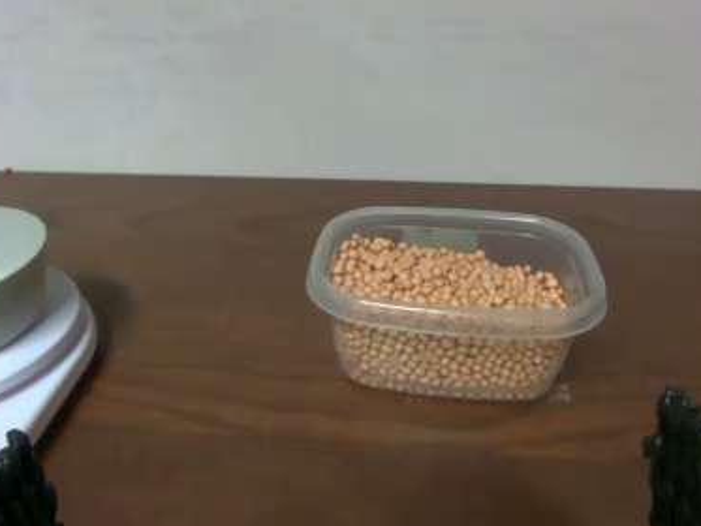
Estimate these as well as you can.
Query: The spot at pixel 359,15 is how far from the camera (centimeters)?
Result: I'd say 54.6 cm.
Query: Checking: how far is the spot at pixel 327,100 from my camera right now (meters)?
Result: The depth is 0.587 m.
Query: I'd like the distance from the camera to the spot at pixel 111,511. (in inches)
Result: 11.3 in, roughly.
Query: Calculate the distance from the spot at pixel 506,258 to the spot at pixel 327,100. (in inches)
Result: About 10.8 in.
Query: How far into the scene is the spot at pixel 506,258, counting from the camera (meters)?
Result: Close to 0.394 m.
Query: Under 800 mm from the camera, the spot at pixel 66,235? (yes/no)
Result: Yes
